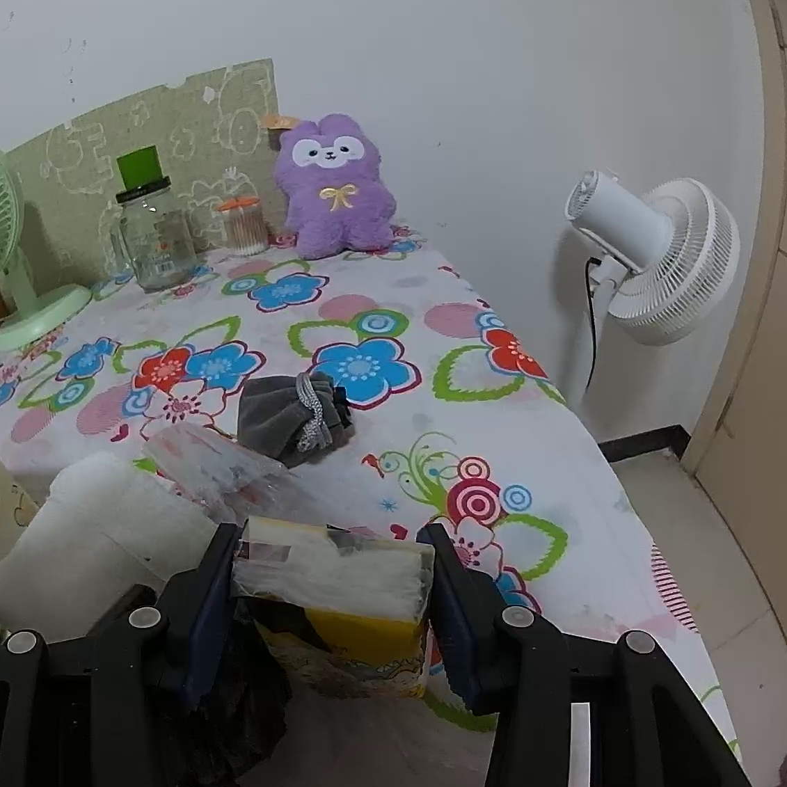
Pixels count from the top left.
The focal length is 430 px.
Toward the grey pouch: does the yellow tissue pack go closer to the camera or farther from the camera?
farther
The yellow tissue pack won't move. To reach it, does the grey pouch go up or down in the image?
down
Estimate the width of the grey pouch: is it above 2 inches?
yes
